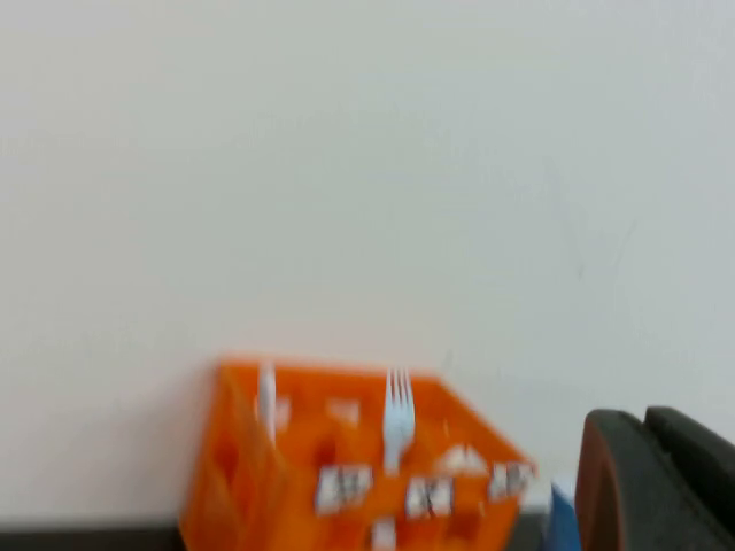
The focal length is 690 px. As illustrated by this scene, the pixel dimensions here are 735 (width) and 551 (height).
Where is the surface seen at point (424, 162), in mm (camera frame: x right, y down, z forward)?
(47, -95, 537)

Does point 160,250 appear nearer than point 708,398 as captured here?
Yes

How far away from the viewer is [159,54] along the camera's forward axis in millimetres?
440

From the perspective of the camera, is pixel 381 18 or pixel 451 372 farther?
pixel 451 372

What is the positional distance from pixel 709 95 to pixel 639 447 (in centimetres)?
60.8

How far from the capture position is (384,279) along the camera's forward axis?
0.560m

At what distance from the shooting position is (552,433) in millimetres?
694

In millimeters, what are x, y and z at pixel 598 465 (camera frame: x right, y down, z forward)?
(35, 27, 102)

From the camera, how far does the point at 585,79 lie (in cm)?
55.9

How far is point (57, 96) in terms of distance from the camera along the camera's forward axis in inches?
16.74

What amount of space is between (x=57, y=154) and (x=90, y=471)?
0.234 m

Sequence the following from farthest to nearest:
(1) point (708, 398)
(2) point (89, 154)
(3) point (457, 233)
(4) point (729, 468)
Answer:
(1) point (708, 398) → (3) point (457, 233) → (2) point (89, 154) → (4) point (729, 468)

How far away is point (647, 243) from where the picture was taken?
0.649 m

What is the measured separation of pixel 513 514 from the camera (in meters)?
0.493

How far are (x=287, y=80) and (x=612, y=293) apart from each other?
0.370 metres

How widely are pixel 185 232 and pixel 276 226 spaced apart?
66 mm

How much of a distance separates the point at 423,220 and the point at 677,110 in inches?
9.72

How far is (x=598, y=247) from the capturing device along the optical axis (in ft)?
2.065

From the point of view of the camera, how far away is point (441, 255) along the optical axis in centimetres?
57.2

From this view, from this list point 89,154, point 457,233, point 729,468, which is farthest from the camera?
point 457,233

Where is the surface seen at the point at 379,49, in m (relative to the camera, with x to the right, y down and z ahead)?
(0.012, -0.167, 0.493)

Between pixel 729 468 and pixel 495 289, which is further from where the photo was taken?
pixel 495 289

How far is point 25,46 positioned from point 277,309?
24.0 cm
